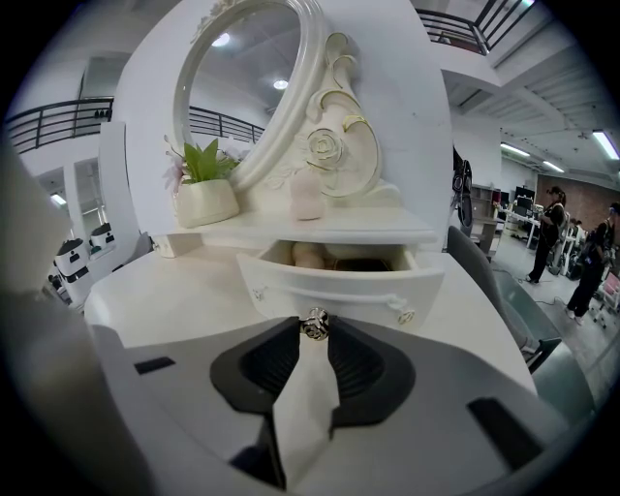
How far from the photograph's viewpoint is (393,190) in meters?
0.20

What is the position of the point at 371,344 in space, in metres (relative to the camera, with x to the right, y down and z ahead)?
(0.030, 0.051, 0.065)

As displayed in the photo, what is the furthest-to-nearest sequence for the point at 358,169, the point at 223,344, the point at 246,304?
the point at 358,169
the point at 246,304
the point at 223,344

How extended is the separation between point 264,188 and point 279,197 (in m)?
0.04

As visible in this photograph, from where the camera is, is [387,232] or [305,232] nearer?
[387,232]

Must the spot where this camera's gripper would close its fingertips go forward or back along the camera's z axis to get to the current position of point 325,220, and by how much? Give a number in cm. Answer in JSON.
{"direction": "forward", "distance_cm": 5.3}

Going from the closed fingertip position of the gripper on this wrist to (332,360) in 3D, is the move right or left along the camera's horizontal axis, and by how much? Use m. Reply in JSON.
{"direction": "right", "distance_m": 0.021}

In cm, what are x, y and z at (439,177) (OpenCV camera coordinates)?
(22.3, -12.3, 19.7)

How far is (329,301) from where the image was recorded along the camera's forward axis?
0.348ft

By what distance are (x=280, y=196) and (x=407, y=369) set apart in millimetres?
290

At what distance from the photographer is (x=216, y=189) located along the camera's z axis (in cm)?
22.6

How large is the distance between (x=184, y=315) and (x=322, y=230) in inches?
8.29

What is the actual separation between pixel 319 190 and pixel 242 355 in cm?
15.8

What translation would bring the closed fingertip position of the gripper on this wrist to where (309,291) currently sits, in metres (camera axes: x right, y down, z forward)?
(0.004, -0.020, 0.001)

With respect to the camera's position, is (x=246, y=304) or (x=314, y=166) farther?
(x=314, y=166)

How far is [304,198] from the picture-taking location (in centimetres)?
15.5

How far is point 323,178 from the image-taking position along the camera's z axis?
0.742 ft

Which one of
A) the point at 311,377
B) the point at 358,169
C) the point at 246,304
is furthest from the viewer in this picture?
the point at 358,169

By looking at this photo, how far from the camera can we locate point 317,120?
19.4 centimetres

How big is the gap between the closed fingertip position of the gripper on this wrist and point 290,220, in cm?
11.4

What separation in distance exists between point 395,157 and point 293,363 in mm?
310

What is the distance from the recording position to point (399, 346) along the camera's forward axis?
0.06m

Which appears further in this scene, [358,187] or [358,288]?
[358,187]

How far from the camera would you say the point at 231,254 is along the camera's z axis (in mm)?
324

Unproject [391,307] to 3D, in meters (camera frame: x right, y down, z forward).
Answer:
(0.060, 0.046, 0.099)

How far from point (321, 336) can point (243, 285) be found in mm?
155

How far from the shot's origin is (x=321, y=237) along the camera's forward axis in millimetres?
126
